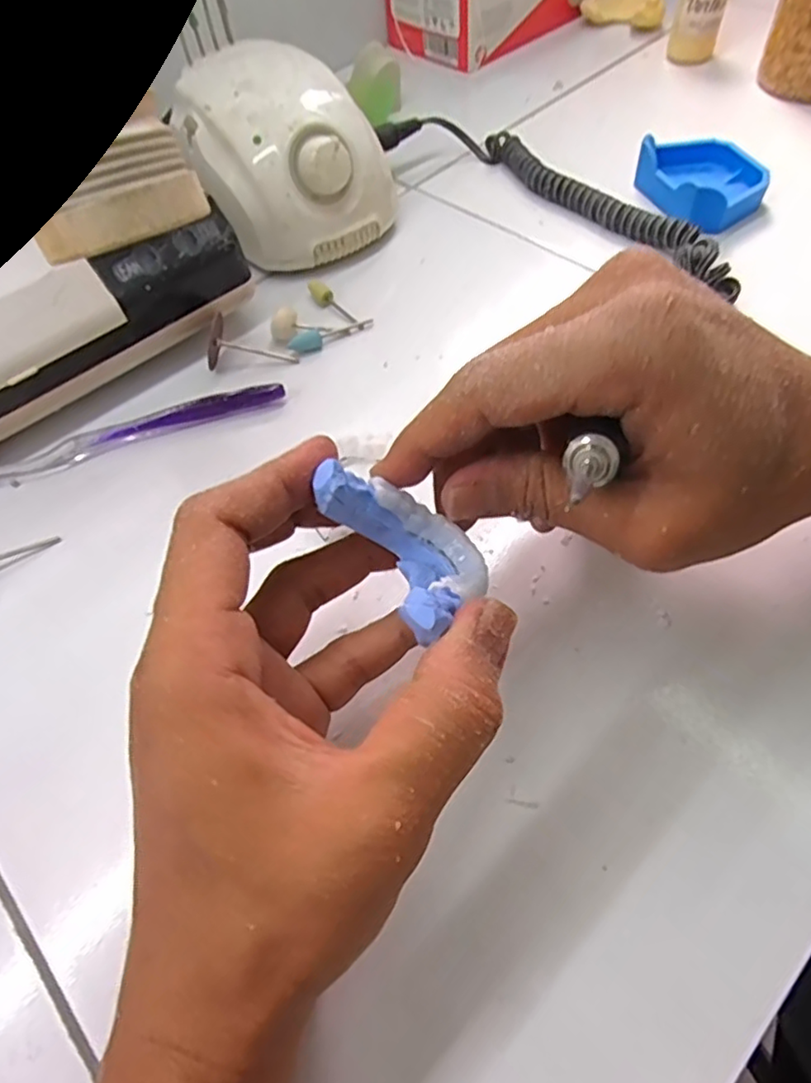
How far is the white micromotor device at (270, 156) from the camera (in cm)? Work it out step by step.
Edges: (228, 45), (347, 258)
Physical size: about 15.2 cm
Size in the image = sqrt((347 - 228)^2 + (258 - 45)^2) = 244 px
Focal length: about 630 px
Depth = focal length * physical size / size in the image = 630 * 15.2 / 244 = 39.2 cm
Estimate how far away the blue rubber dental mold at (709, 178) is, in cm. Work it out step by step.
Edges: (634, 184), (769, 184)
Physical size: about 8.5 cm
Size in the image = 769 - 634 = 135 px
Depth = focal length * physical size / size in the image = 630 * 8.5 / 135 = 39.7 cm
